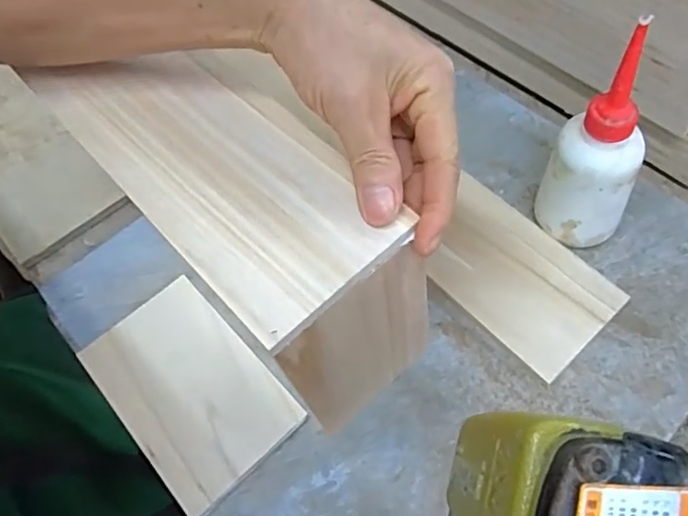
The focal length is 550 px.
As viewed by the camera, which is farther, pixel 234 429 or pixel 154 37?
pixel 234 429

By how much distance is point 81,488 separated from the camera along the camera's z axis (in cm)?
42.7

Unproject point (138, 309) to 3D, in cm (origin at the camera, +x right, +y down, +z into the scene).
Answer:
(-14.9, 3.7, 42.4)

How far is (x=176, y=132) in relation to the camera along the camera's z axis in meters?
0.296

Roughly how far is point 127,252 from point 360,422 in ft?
0.767

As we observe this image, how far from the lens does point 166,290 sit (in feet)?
1.410

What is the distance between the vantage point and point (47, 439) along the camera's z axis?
1.485 feet

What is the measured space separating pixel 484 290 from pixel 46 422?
0.362m

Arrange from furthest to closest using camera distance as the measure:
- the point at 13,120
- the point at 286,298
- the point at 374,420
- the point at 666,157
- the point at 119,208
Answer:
the point at 13,120 → the point at 119,208 → the point at 666,157 → the point at 374,420 → the point at 286,298

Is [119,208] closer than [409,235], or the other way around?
[409,235]

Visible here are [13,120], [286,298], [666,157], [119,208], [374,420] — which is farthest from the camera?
[13,120]

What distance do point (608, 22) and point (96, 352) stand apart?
0.430 m

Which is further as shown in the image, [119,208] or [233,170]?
[119,208]

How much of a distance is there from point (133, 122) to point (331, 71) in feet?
0.419

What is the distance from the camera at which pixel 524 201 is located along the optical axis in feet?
1.414

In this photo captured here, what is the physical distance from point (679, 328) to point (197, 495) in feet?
1.085

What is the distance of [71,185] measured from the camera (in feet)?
1.652

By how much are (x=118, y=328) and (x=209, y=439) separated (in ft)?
0.365

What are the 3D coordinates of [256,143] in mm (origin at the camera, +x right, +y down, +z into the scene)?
(-43, -58, 285)

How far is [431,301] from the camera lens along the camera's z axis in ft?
1.306

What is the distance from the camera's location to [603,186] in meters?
0.337

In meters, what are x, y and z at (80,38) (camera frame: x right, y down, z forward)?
(-0.128, -0.107, 0.281)

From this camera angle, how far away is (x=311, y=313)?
0.769ft
